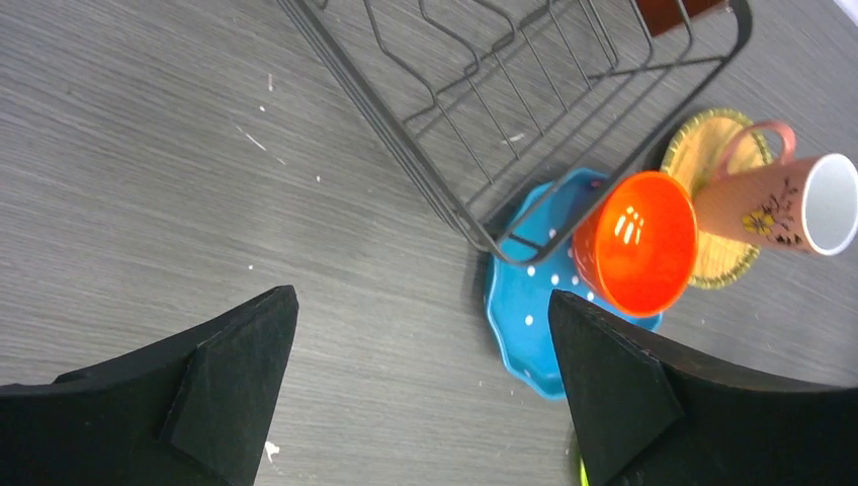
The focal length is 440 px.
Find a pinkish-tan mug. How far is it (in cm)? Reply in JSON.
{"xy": [781, 205], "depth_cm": 35.3}
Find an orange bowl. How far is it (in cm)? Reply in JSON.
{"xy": [635, 237], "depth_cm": 36.1}
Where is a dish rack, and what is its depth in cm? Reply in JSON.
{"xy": [508, 91], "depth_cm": 35.0}
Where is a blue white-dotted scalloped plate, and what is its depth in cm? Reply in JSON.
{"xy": [519, 286], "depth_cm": 35.9}
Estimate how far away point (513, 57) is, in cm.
34.8
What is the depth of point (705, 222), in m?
0.431
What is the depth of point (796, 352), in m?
0.553
